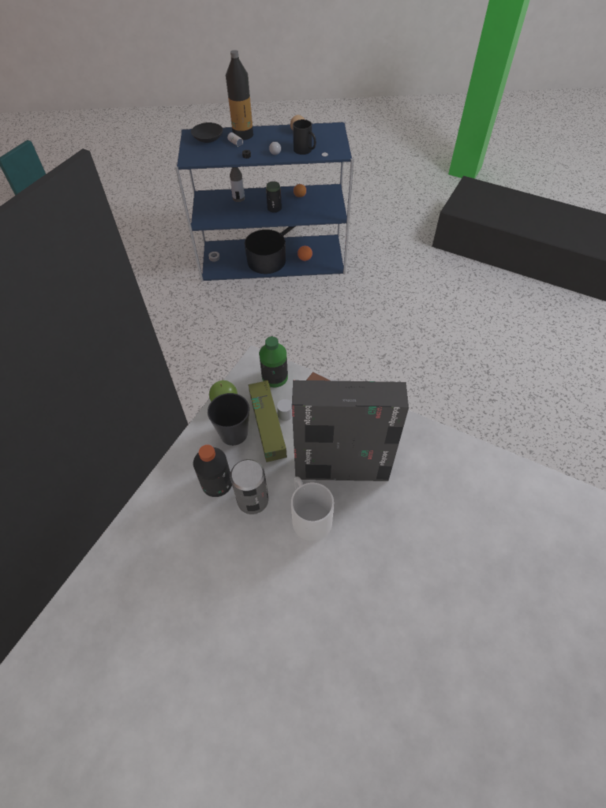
**Of the two, the box at column 267, row 421 and the can at column 249, row 486, which is closest to the camera?**
can

**Work out how far the spot at pixel column 271, row 429 is from the camera's viewpoint. Answer in mm. Just the number.**
1128

**Which object has the greater depth, the spot at pixel column 177, row 220 or the spot at pixel column 262, row 499?**
spot at pixel column 177, row 220

